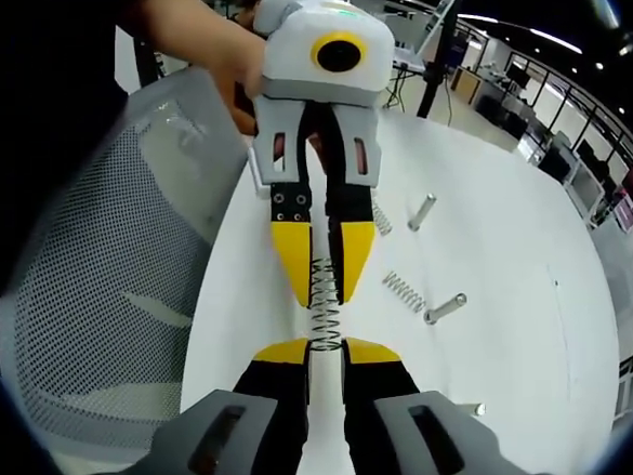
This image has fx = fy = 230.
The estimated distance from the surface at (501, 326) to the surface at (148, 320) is 40 centimetres.
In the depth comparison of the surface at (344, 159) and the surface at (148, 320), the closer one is the surface at (344, 159).
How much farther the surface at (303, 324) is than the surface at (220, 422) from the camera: 16 centimetres.
